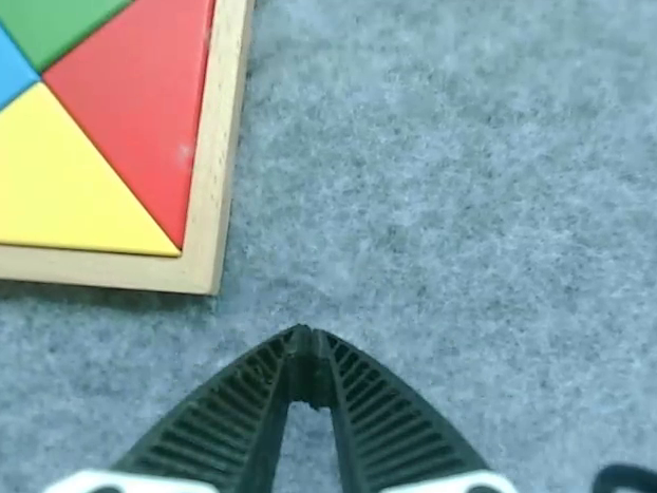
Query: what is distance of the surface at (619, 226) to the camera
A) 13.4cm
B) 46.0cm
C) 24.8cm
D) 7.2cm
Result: A
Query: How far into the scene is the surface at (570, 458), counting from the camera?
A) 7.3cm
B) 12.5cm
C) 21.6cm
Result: B
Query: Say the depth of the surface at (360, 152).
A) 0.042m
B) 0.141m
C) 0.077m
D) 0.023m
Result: B
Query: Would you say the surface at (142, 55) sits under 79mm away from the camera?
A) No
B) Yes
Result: A
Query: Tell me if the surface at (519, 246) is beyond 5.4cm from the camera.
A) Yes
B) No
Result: A
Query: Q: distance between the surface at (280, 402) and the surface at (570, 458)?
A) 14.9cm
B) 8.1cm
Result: B
